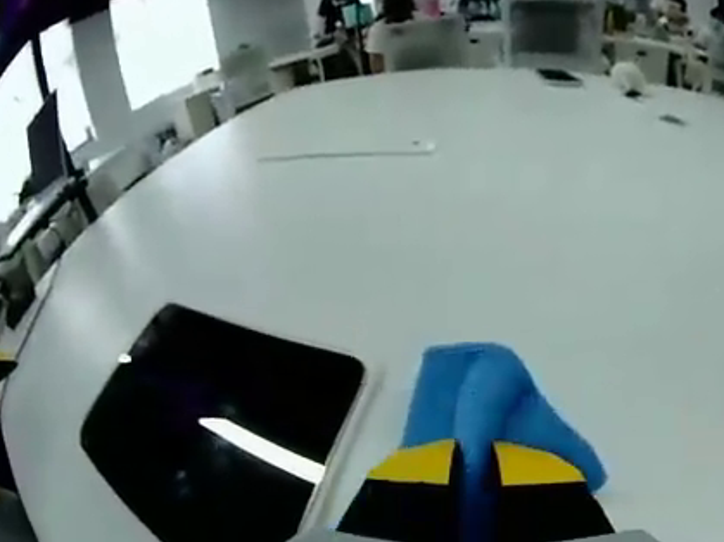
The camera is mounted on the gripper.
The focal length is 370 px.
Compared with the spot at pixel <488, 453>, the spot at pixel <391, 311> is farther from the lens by 0.14 meters.
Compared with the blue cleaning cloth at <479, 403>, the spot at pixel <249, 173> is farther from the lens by 0.42 meters.
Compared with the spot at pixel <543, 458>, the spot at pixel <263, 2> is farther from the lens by 4.71 meters.
